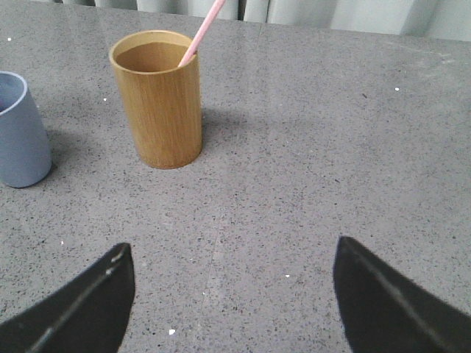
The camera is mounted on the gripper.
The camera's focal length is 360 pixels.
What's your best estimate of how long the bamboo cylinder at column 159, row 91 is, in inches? I'd put the bamboo cylinder at column 159, row 91 at 5.7 in.
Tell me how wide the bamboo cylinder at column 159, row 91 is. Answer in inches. Roughly 3.1 in.
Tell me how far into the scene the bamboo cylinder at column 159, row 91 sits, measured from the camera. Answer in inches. Depth: 13.1 in.
